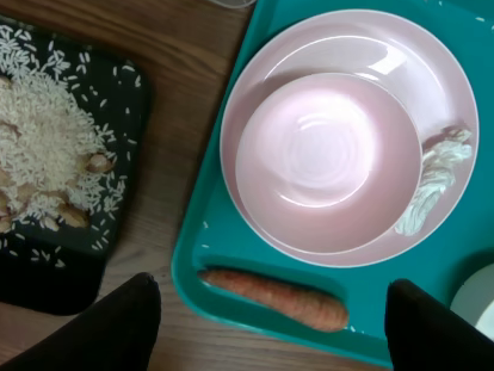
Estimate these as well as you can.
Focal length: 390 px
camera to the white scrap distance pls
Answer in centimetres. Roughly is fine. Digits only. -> 28
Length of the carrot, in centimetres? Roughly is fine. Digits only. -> 12
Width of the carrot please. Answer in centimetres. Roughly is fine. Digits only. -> 2
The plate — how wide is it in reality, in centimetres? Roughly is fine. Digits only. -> 18
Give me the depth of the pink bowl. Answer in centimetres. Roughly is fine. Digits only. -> 29
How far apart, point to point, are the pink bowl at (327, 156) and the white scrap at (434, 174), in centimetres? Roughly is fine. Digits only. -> 8
